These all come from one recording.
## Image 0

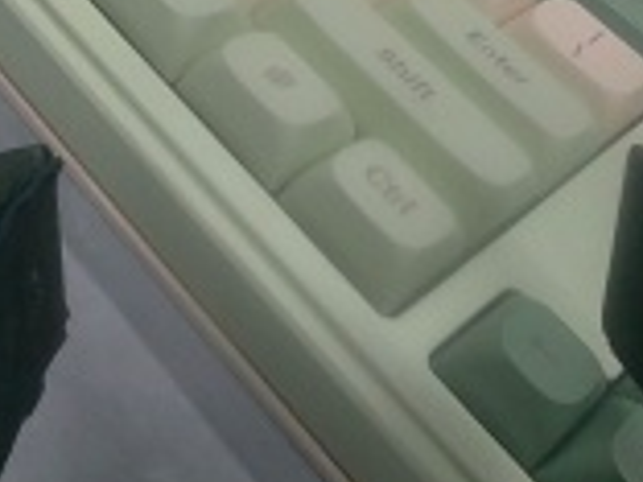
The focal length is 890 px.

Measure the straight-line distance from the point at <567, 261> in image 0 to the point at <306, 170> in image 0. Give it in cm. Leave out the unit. 4.2
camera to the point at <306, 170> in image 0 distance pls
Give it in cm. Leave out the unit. 12.6
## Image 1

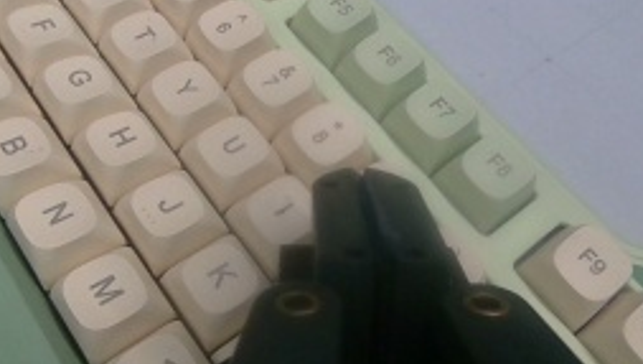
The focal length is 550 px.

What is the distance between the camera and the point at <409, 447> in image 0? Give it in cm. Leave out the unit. 11.5
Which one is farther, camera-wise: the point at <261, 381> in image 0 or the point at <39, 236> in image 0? point at <261, 381> in image 0
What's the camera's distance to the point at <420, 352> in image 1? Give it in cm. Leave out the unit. 7.5
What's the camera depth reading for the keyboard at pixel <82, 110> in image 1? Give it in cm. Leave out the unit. 11.8
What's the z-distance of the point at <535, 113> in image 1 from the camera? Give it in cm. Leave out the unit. 19.5
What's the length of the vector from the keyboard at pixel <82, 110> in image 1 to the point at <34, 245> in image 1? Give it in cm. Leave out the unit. 3.3
